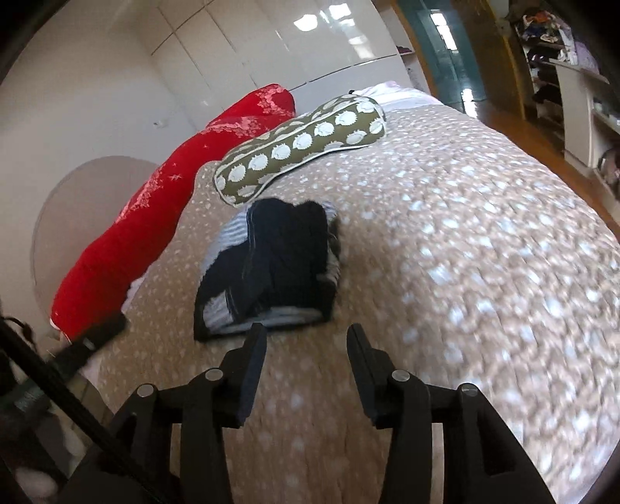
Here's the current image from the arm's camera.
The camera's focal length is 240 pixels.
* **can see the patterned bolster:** Yes.
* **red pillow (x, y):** [155, 217]
